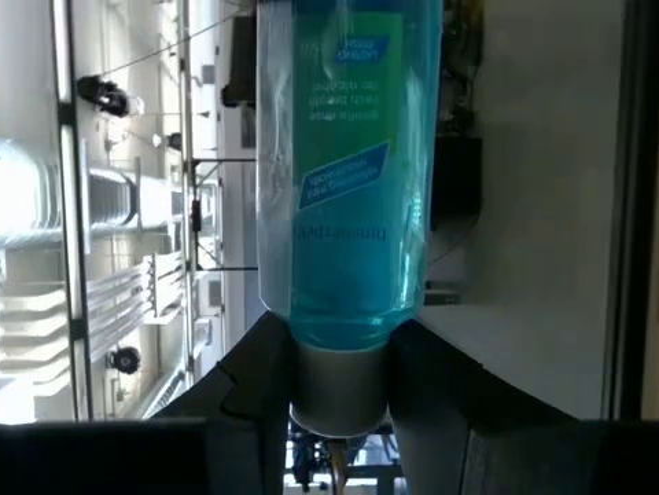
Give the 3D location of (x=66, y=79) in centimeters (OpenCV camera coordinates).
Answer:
(-173.3, -111.0, 279.4)

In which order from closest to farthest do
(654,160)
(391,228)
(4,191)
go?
1. (391,228)
2. (654,160)
3. (4,191)

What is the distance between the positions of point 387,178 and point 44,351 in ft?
12.278

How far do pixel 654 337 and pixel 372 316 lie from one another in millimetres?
450

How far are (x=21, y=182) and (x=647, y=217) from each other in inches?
122.02

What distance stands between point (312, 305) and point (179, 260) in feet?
16.762

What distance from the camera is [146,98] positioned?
453.3cm

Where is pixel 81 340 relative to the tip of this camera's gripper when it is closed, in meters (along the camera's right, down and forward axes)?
(-1.809, 0.655, 2.978)

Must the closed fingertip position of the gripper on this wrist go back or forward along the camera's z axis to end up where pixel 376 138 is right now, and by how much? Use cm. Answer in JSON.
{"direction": "back", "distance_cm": 2.3}

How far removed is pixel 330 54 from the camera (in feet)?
0.277

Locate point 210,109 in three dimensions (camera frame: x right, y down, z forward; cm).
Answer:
(-127.9, -147.9, 469.2)

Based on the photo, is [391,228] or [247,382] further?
[391,228]

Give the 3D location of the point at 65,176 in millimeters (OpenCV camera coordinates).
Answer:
(-1812, -485, 2905)

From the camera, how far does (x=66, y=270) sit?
3001 mm

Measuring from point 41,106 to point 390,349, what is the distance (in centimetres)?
405.6

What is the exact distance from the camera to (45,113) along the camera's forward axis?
130.09 inches

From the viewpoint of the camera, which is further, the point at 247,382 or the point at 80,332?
the point at 80,332

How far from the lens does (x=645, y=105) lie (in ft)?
1.404

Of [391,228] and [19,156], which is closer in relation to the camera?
[391,228]

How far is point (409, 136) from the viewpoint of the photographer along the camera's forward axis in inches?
3.49

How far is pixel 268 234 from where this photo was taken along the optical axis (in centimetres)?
9.4

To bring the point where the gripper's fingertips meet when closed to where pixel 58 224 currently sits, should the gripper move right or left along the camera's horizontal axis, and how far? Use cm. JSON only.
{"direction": "left", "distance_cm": 192.6}

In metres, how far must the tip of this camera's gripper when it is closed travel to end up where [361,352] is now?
0.019

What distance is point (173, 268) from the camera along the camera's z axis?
4.892 m

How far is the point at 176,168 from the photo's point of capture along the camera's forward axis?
4754mm

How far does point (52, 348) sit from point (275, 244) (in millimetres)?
3703

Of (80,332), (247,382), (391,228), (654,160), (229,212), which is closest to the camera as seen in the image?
(247,382)
